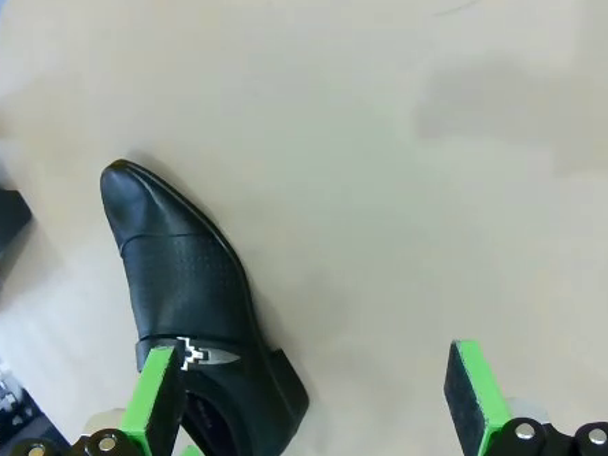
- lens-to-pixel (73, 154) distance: 17.2 inches.
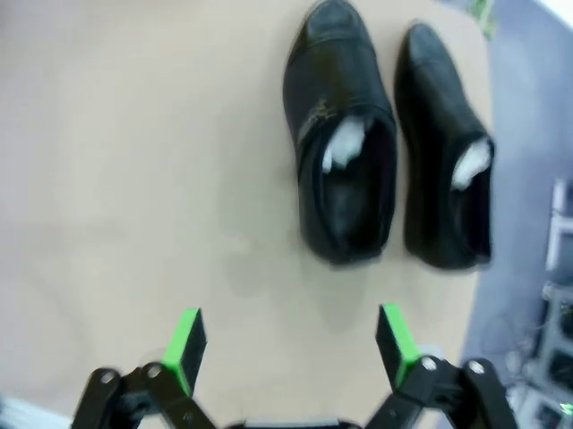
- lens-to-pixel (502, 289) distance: 55.7 inches.
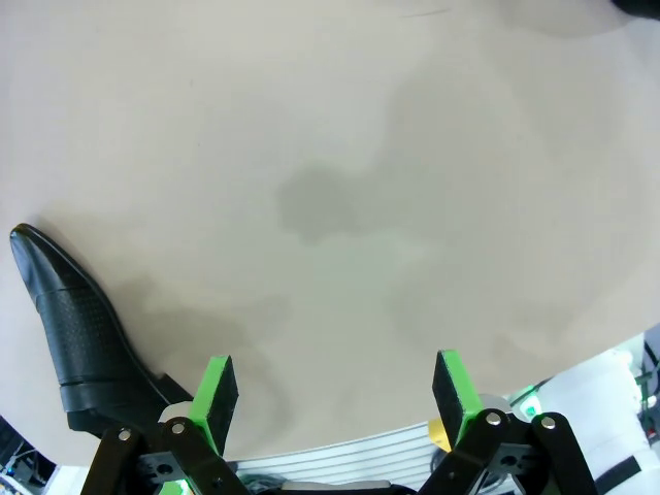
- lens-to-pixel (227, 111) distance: 8.1 inches.
